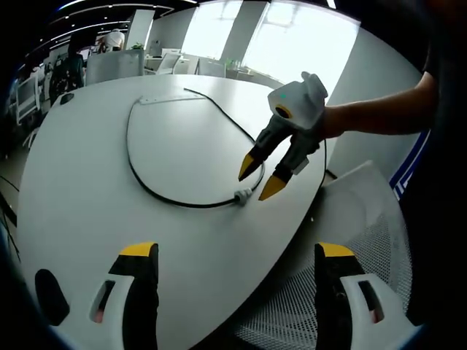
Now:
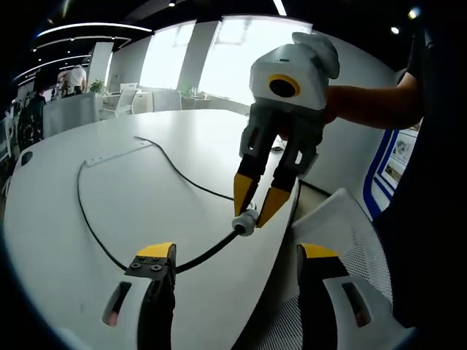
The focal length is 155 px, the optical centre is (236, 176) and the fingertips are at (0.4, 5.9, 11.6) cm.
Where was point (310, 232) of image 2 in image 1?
[338, 195]
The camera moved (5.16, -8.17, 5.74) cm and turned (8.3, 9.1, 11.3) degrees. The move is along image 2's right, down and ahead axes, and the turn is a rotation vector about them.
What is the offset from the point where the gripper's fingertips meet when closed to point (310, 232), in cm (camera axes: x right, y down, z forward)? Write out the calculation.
In image 1: (338, 195)
Lens distortion: too large to triangulate
Estimated depth ≈ 30.6 cm
Right of the camera ≈ 16.9 cm
Down from the camera ≈ 12.8 cm
From the fingertips = (right, down, depth) − fingertips = (16.9, 12.8, 30.6) − (0.4, 5.9, 11.6) = (16.5, 6.9, 19.0) cm
Between the fingers? no
